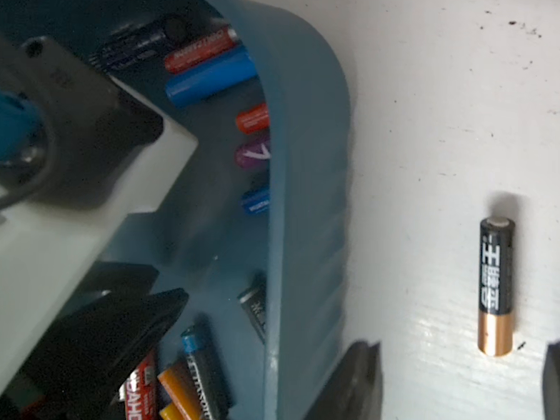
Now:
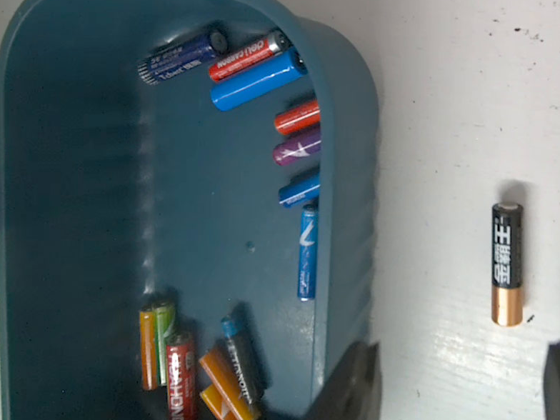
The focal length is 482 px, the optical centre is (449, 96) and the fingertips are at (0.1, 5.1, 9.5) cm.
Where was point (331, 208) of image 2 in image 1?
[284, 218]
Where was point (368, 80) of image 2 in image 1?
[338, 75]
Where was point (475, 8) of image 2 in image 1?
out of view
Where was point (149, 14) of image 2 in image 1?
out of view
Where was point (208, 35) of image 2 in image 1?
[163, 22]
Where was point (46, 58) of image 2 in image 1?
out of view
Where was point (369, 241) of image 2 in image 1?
[340, 254]
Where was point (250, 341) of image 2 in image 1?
[213, 357]
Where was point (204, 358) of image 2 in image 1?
[164, 374]
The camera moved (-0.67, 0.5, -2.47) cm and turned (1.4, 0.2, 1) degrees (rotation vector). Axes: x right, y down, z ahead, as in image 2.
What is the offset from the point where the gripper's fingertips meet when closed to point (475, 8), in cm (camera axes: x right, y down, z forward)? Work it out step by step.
In image 1: out of view, so can't triangulate
Estimated depth ≈ 21.3 cm
Right of the camera ≈ 1.1 cm
Down from the camera ≈ -3.6 cm
From the fingertips = (right, down, depth) − fingertips = (1.1, -3.6, 21.3) − (0.1, 5.1, 9.5) = (1.0, -8.7, 11.8) cm
Is that point where the fingertips would close? no
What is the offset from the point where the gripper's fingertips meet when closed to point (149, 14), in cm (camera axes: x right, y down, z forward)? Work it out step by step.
In image 1: out of view, so can't triangulate
Estimated depth ≈ 23.2 cm
Right of the camera ≈ -14.5 cm
Down from the camera ≈ -3.7 cm
From the fingertips = (right, down, depth) − fingertips = (-14.5, -3.7, 23.2) − (0.1, 5.1, 9.5) = (-14.6, -8.8, 13.7) cm
Is that point where the fingertips would close? no
